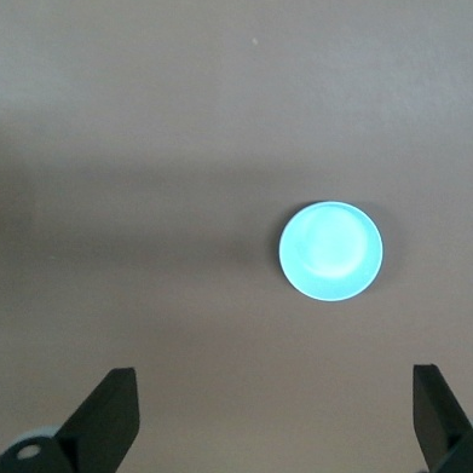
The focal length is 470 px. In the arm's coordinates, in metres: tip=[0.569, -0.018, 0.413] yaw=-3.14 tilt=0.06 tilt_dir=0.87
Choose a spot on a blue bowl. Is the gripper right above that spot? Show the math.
Blue bowl: pixel (332, 249)
Spot straight below the gripper: (308, 197)
Error right in the picture: about 0.029 m
Error up in the picture: about -0.063 m
Picture right, in the arm's axes = (cos(yaw), sin(yaw)) = (cos(-3.14), sin(-3.14)) = (-1.000, -0.002)
Picture up, in the arm's axes = (-sin(yaw), cos(yaw)) = (0.002, -1.000)
Move = error right * picture right + error up * picture up = 0.029 * (-1.000, -0.002) + (-0.063) * (0.002, -1.000) = (-0.029, 0.063) m
Target = tip + move = (0.569, -0.018) + (-0.029, 0.063) = (0.540, 0.045) m
Distance to move = sqrt((-0.029)^2 + 0.063^2) = 0.069 m
Lined up (within 0.02 m)? 0.069 >= 0.02, so no
